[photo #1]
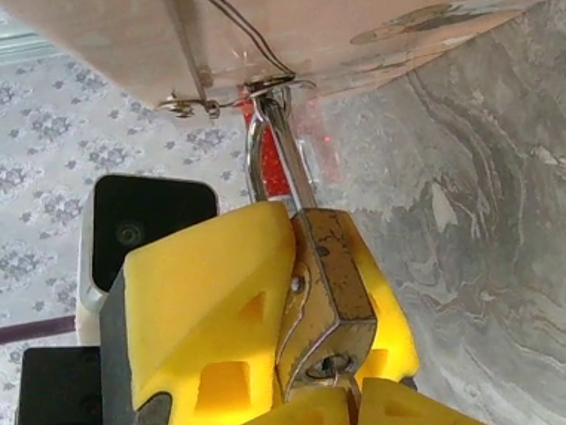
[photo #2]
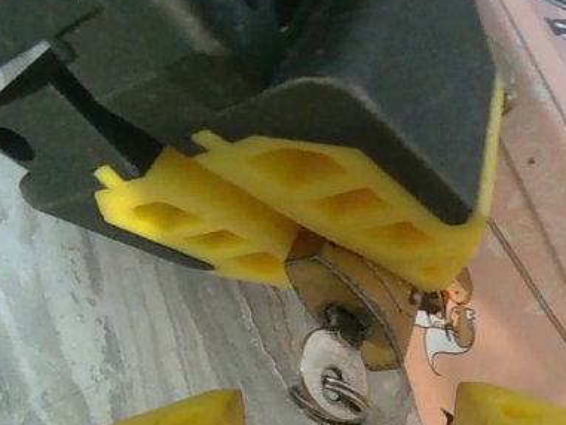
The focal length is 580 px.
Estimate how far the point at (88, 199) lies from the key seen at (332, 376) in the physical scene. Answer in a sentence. A straight line from the key seen at (332, 376) to the point at (88, 199) would be 1.9 inches long.
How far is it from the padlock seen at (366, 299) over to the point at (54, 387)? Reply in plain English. Straight-line distance, the padlock seen at (366, 299) to the point at (54, 387): 3.2 inches.
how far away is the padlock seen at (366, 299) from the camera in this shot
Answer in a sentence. Along the camera's viewing axis, the padlock seen at (366, 299) is 3.8 inches out.
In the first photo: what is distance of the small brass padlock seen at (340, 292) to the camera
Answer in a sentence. Measured from the camera, the small brass padlock seen at (340, 292) is 4.0 inches away.
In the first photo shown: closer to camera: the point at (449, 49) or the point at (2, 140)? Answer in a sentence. Of the point at (449, 49) and the point at (2, 140), nearest the camera position is the point at (449, 49).
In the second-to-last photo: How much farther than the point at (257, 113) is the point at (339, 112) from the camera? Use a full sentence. The distance from the camera to the point at (339, 112) minus the distance to the point at (257, 113) comes out to 7.7 inches.
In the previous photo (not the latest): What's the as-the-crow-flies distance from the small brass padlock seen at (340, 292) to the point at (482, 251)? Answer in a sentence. A string stretched from the small brass padlock seen at (340, 292) to the point at (482, 251) would measure 3.5 inches.
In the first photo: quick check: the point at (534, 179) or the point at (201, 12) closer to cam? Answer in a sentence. Comparing how far the point at (534, 179) and the point at (201, 12) are from the camera, the nearer is the point at (201, 12).
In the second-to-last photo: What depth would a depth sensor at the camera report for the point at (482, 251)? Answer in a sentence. In camera coordinates, the point at (482, 251) has a depth of 6.9 inches.
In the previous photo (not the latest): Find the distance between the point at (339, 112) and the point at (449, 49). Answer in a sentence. The vector from the point at (339, 112) to the point at (449, 49) has a length of 7.0 inches.
